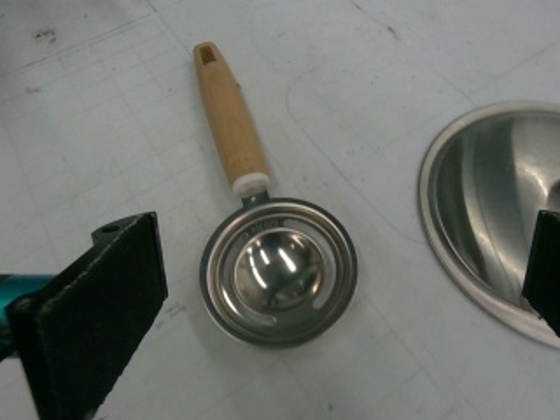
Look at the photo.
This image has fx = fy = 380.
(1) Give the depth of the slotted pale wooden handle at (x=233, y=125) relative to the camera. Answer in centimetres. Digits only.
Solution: 21.2
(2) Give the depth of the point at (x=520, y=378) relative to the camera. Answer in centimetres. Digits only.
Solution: 15.7
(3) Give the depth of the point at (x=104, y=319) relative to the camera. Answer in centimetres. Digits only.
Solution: 6.9
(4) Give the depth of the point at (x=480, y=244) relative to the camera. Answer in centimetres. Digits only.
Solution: 18.2
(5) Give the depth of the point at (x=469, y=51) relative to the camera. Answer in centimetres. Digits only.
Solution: 25.1
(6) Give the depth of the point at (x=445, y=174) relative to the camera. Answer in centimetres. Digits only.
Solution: 20.4
